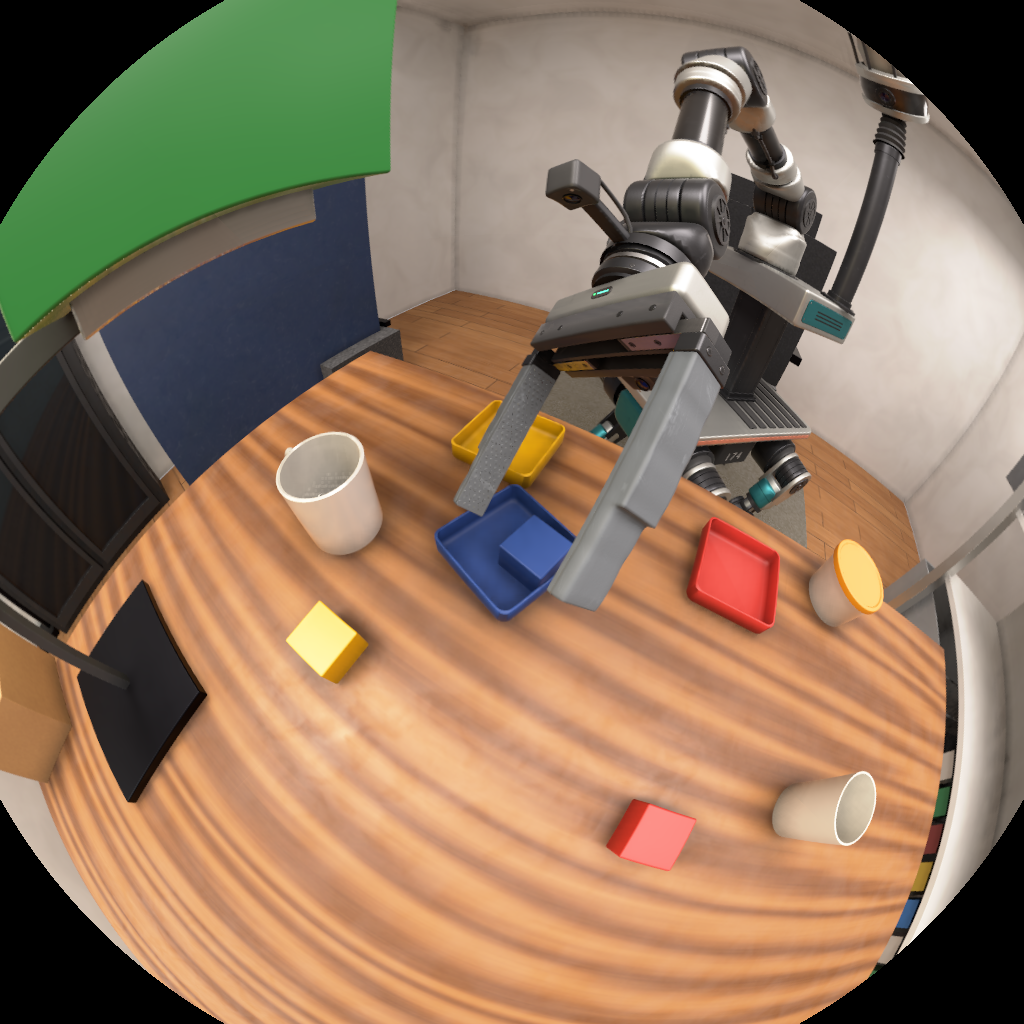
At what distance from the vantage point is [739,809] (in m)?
0.198

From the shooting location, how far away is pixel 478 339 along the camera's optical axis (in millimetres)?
2165

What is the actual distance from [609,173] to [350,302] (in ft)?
6.221

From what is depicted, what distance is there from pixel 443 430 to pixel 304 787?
1.458 feet

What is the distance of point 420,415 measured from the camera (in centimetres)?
48.4

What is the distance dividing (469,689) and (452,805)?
10.4cm

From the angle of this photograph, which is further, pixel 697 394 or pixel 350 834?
pixel 350 834

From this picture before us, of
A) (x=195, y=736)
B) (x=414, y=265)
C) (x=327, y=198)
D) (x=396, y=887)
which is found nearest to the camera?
(x=396, y=887)

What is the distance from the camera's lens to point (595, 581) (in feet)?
0.459

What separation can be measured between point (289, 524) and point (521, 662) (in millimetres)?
301

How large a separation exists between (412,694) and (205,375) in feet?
4.581

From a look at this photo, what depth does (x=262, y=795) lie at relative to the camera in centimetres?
18.4

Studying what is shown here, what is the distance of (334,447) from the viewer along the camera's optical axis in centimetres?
32.8

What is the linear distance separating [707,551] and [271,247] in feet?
5.276

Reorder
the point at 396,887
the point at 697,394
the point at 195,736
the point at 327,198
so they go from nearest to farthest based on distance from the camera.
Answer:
the point at 697,394, the point at 396,887, the point at 195,736, the point at 327,198

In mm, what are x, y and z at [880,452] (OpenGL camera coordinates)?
(2833, 457, -1629)

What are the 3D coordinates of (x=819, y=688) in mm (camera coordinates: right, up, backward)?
(360, -206, -265)

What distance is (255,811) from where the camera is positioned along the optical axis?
0.172 metres

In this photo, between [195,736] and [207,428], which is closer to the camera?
[195,736]

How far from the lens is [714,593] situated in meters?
0.338

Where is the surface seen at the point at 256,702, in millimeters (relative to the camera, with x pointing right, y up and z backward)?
(-239, -178, -237)

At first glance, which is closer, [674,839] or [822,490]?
[674,839]

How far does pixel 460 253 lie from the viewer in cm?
252.0
